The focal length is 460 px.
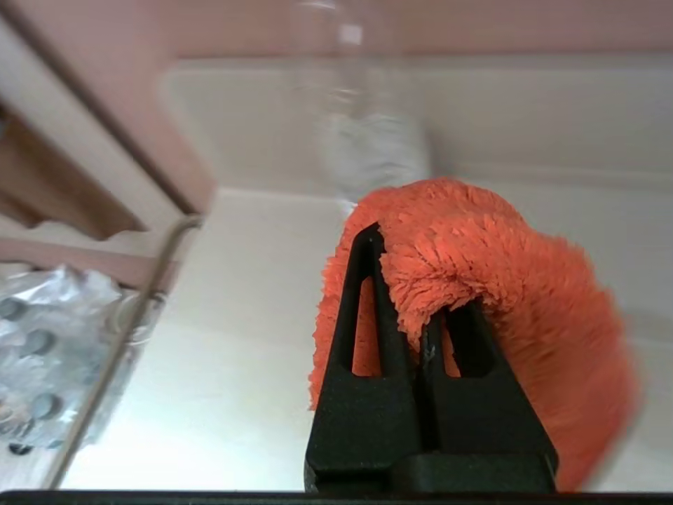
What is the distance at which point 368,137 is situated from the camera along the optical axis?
26.1 centimetres

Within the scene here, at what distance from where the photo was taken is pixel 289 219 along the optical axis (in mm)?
427

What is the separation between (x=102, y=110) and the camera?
424 mm

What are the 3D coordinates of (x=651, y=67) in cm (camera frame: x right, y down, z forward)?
(17.6, -10.3, 24.4)

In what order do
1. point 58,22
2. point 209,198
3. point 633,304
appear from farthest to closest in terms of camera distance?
point 209,198
point 58,22
point 633,304

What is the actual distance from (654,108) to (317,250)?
26.2 centimetres

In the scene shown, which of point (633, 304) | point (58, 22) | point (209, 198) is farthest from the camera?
point (209, 198)

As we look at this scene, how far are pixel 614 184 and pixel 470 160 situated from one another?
0.321ft

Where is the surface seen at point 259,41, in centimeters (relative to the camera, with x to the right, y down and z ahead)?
(-5.3, -14.6, 31.6)

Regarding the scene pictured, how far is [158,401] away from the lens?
13.97 inches

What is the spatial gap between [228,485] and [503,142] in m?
0.305

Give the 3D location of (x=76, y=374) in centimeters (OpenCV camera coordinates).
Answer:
(-39.0, 18.3, 69.0)

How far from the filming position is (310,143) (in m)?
0.375

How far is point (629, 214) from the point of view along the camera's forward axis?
282mm

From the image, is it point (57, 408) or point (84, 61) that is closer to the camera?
point (84, 61)

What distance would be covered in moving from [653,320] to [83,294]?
3.084 ft

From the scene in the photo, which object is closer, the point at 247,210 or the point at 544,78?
the point at 544,78

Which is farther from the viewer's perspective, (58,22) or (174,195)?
(174,195)

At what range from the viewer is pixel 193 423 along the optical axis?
0.339 metres

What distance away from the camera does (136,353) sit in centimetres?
40.8

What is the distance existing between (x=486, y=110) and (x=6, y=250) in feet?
3.206

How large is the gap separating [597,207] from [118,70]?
38.0 centimetres

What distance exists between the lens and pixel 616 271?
26.6cm
